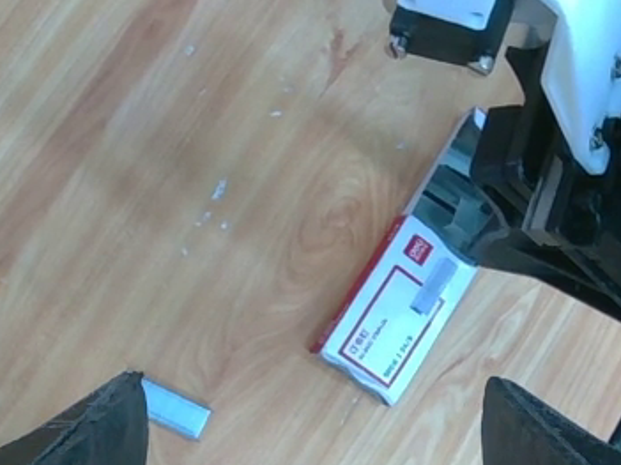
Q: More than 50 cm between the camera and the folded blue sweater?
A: Can't see any folded blue sweater.
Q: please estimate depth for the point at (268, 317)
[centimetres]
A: 30.0 cm.
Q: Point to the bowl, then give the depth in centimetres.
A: Can't see any bowl.
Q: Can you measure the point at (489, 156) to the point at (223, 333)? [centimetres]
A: 13.6 cm.
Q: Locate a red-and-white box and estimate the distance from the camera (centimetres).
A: (404, 306), 30.4 cm
